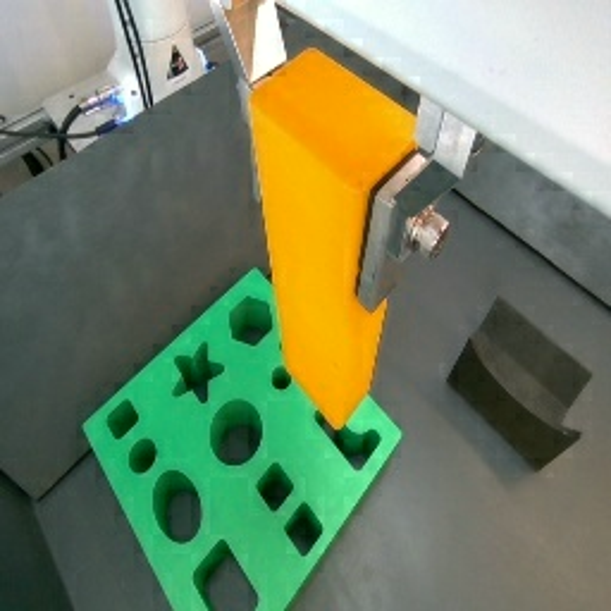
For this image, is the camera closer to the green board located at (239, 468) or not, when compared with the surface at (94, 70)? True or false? true
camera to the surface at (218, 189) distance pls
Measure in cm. The camera is separated from the surface at (218, 189) by 47.4 cm.
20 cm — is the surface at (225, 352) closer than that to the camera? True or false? false
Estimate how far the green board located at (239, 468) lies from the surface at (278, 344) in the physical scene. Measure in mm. From the surface at (278, 344) to the green board located at (239, 468) it is 112 mm.
